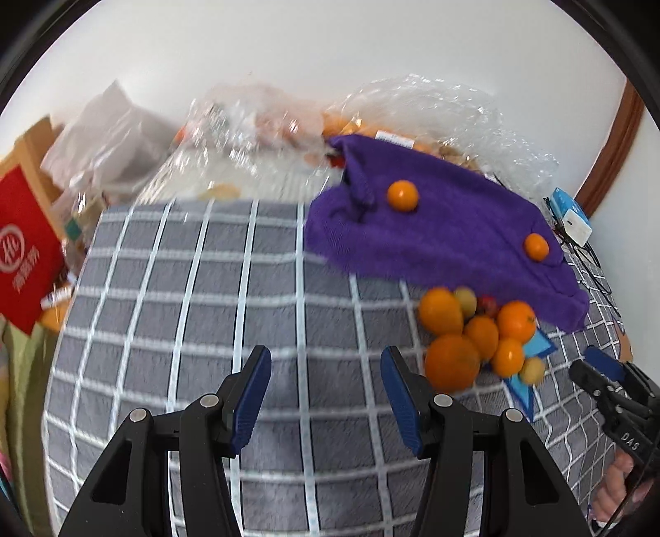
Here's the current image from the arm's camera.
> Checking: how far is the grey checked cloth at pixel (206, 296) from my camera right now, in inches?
6.7 in
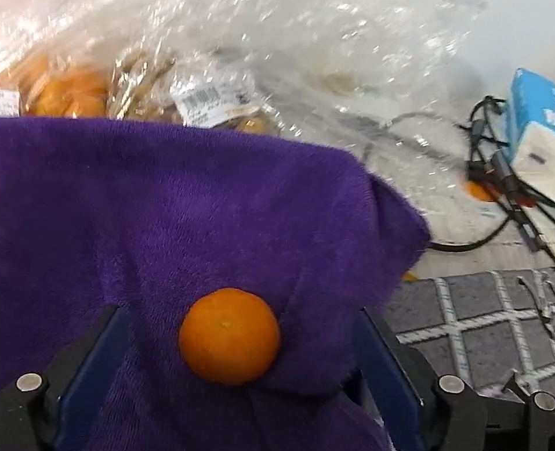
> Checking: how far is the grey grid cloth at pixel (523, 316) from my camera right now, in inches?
6.8 in
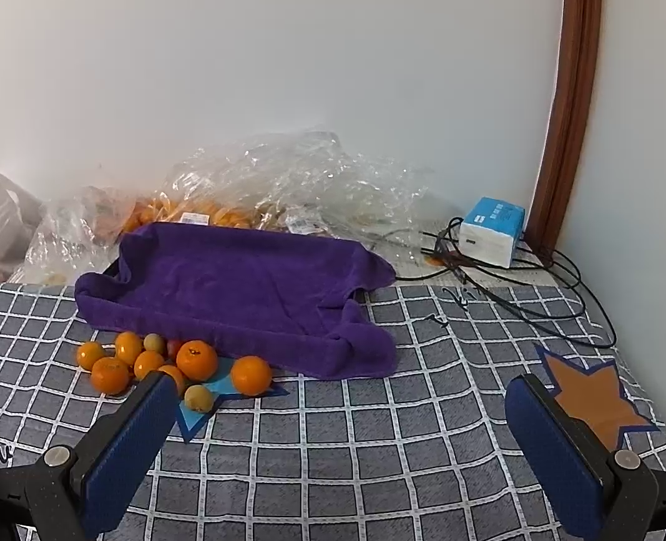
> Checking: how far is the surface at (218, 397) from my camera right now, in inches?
13.8 in
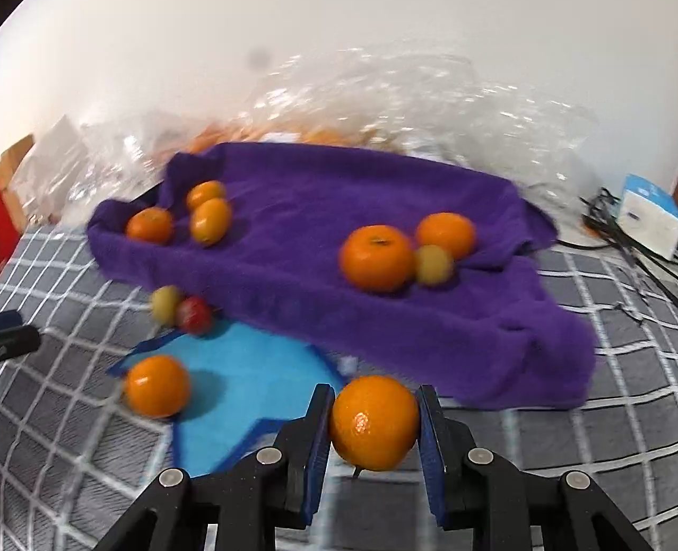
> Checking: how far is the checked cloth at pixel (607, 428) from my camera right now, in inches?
4.6 in
